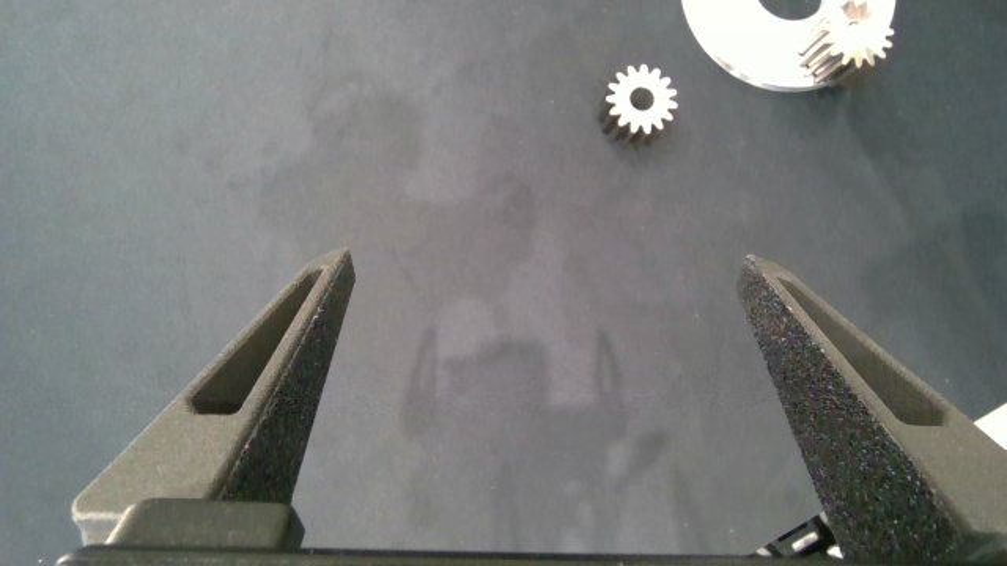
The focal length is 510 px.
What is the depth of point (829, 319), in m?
0.10
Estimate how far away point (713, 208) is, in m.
0.32
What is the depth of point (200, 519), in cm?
6.1
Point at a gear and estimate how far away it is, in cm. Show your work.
Location: (638, 107)
Endpoints: (628, 141), (652, 69)
Size in the image = sqrt((652 - 628)**2 + (141 - 69)**2) = 76 px
Actual size ~ 4.4 cm
Distance = focal length * actual size / size in the image = 510 * 4.4 / 76 = 29.5 cm
